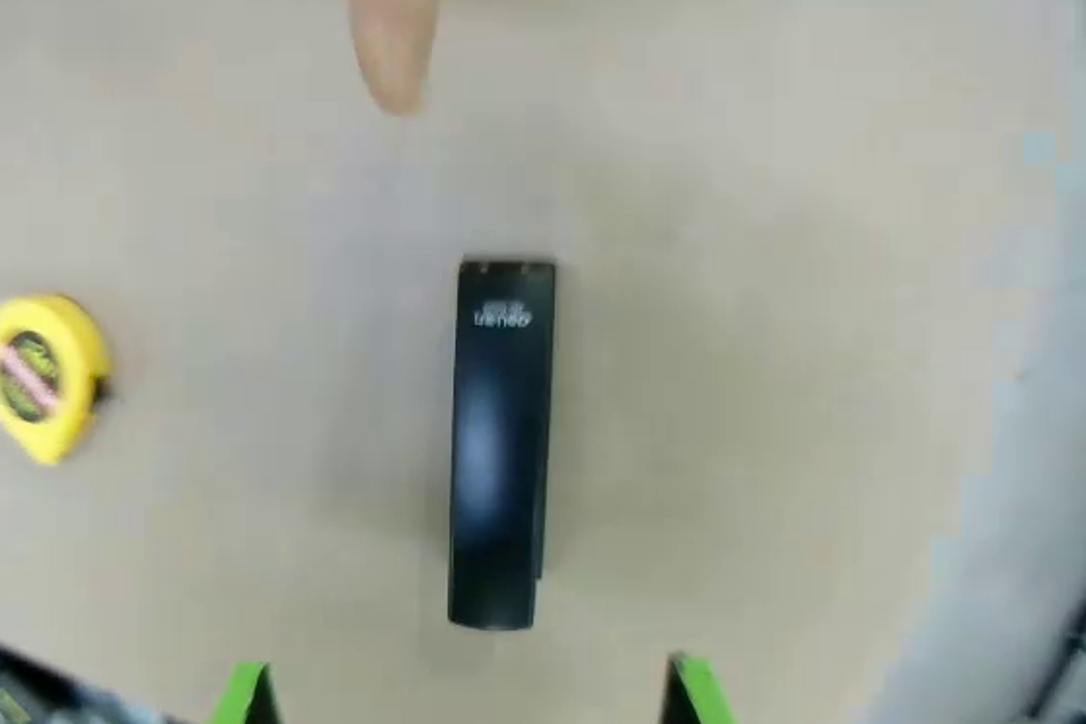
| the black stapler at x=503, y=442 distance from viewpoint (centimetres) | 21 |
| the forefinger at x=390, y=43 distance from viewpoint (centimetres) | 21 |
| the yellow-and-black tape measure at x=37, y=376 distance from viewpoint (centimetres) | 24 |
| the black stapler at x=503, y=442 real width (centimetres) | 3 |
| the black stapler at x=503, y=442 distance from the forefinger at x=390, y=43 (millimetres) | 141 |
